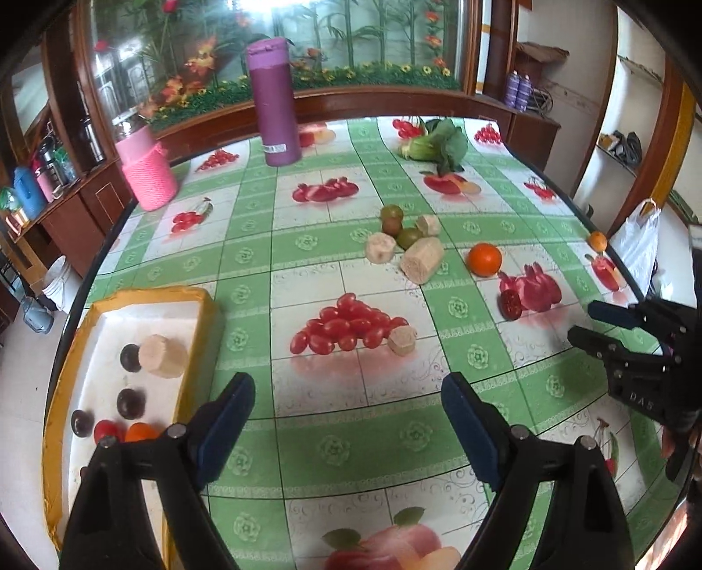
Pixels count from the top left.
Looking at this photo, what's the depth of the point at (178, 329), in millimeters? Answer in a sentence. The camera sees the point at (178, 329) at a depth of 217 mm.
Does the point at (243, 106) or the point at (333, 148) sit farther from the camera? Answer in a sentence. Depth comparison of the point at (243, 106) and the point at (333, 148): the farther is the point at (243, 106).
Give the depth of the point at (286, 413) relative to the camera. [millimeters] Answer in a sentence. The camera sees the point at (286, 413) at a depth of 178 mm.
Taking 950 mm as the threshold, is the point at (199, 160) beyond it from the camera? (yes/no) No
What's the camera depth reading for the point at (174, 223), in millimeters? Answer in a sentence. The point at (174, 223) sits 323 mm from the camera.
